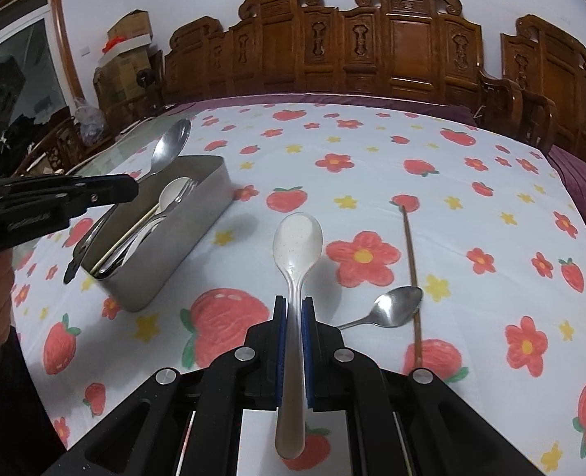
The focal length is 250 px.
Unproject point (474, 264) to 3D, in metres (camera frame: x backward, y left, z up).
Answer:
(-0.199, -0.176, -0.025)

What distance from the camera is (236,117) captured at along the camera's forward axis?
60.7 cm

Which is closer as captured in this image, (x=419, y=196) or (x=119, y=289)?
(x=119, y=289)

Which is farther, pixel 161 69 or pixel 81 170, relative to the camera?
pixel 161 69

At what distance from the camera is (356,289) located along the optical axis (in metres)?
0.204

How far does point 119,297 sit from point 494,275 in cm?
36.1

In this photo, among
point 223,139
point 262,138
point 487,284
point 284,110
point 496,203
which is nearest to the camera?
point 487,284

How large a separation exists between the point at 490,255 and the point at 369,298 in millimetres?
144

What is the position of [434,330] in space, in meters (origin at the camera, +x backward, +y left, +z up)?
(-0.164, -0.110, -0.071)

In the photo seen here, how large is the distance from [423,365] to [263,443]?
0.404 feet

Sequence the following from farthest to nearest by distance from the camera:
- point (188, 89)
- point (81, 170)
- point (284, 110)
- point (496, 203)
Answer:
point (188, 89) > point (81, 170) > point (284, 110) > point (496, 203)

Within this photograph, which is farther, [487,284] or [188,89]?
[188,89]

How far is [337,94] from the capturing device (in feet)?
3.501

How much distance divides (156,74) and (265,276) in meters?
2.161

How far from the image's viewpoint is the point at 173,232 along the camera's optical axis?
0.768ft

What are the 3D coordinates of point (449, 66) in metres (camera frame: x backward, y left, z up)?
(-0.779, -0.702, 0.776)

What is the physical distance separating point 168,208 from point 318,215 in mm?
197

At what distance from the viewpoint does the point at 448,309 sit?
0.174 metres

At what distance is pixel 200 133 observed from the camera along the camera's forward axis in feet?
1.834

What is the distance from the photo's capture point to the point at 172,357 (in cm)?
17.6

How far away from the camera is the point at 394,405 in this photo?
0.063m

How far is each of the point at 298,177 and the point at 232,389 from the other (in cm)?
30.5

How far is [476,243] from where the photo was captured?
21.6 centimetres
